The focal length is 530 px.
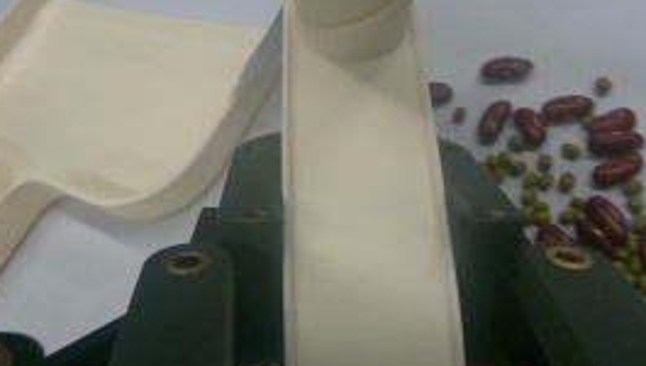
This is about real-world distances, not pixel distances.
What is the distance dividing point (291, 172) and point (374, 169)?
1.4 cm

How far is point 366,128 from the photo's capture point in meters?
0.090

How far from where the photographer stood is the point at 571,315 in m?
0.062

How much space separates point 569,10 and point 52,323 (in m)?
0.218

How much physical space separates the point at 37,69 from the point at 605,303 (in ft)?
0.933

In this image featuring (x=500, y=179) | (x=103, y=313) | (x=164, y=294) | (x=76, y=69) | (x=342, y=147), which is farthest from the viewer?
(x=76, y=69)

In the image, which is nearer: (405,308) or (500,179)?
(405,308)

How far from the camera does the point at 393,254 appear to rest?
0.261 ft

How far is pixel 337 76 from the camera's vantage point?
0.095 meters

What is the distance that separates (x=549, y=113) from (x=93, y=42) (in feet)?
0.718

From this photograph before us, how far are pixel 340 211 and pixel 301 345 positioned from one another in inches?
0.84

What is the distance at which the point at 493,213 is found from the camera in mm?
80

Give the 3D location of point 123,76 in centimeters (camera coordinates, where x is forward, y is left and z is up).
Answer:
(24.8, 9.4, 5.0)

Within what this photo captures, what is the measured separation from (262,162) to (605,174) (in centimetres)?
10.8

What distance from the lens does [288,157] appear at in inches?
3.48

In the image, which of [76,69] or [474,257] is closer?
[474,257]

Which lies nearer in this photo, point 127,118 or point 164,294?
point 164,294

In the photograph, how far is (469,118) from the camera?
0.181 meters

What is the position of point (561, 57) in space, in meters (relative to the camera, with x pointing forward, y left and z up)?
(0.182, -0.081, 0.043)

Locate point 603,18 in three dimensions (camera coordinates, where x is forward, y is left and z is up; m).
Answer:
(0.185, -0.097, 0.057)

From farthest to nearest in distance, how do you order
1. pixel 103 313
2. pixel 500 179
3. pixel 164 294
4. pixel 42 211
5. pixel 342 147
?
pixel 42 211 > pixel 103 313 > pixel 500 179 > pixel 342 147 > pixel 164 294

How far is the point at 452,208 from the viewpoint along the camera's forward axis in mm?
85

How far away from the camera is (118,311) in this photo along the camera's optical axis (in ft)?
0.602
